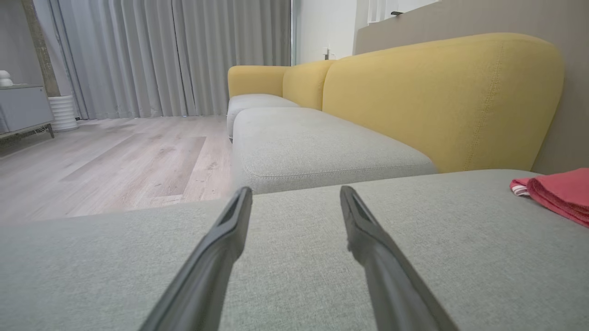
> farther from camera: the point at (x=226, y=14) than the point at (x=497, y=241)?
yes
> Which is at less depth: the point at (x=183, y=17) or the point at (x=423, y=66)? Use a full sentence.
Of the point at (x=183, y=17) and the point at (x=423, y=66), the one in front from the camera's view is the point at (x=423, y=66).
> Tell me if the point at (x=279, y=75) is beyond 1 m from the camera.
yes
> How far is it from the point at (x=497, y=241) over to the point at (x=226, y=14)? [m] Use a full sentence.
A string stretched from the point at (x=497, y=241) to the point at (x=226, y=14) would measure 3.65 m.
> What's the depth to the point at (x=170, y=167)? [m] Use a full sentence.
The depth of the point at (x=170, y=167) is 1.41 m.
> distance from the point at (x=337, y=130) to the point at (x=423, y=66)? [m] Use a full sentence.
A string stretched from the point at (x=337, y=130) to the point at (x=423, y=66) would measure 0.34 m.
> Depth estimate for the point at (x=337, y=130), please. [m] Use a full sentence.
The point at (x=337, y=130) has a depth from the camera of 0.78 m.
